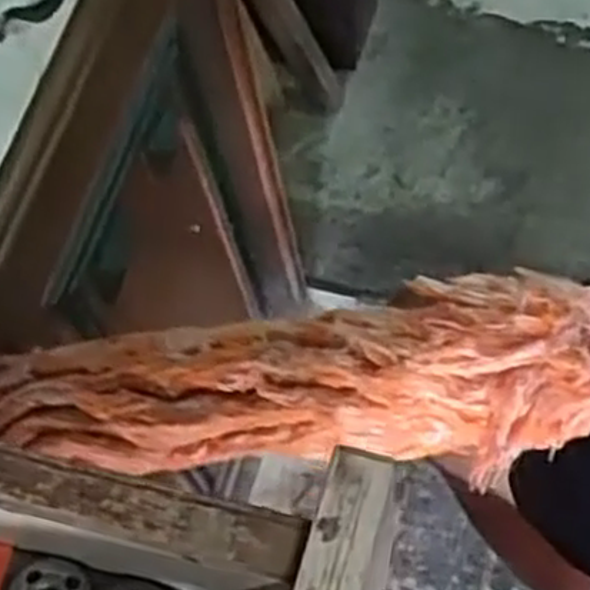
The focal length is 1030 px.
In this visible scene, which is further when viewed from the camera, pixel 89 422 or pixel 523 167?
pixel 523 167

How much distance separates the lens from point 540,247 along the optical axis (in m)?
1.188

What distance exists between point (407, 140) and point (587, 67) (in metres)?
0.272

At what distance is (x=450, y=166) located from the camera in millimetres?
1274

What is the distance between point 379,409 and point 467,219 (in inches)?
31.63

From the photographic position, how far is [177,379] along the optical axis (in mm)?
480

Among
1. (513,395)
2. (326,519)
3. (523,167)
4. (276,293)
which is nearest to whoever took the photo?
(326,519)

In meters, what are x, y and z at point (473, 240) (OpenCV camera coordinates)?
(0.220, -0.066, 1.268)

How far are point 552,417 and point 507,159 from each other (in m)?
0.830

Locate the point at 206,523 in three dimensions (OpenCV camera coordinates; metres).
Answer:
(-0.026, 0.066, 0.295)

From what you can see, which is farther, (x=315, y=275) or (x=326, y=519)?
(x=315, y=275)

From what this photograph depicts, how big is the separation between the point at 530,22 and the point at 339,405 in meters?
1.032

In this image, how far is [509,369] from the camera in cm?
46.9

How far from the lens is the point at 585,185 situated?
124.5cm

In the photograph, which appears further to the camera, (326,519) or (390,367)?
(390,367)

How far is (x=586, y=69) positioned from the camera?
53.86 inches

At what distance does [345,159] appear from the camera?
1302 mm

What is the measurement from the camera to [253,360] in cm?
48.1

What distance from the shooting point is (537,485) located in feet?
1.888

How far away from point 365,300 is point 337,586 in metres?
0.947

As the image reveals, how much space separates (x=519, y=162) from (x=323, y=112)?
0.834ft

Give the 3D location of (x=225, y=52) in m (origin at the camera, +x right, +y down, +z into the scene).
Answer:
(-0.053, -0.185, 0.809)

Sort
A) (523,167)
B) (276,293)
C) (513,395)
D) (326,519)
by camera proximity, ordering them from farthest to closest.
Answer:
(523,167), (276,293), (513,395), (326,519)
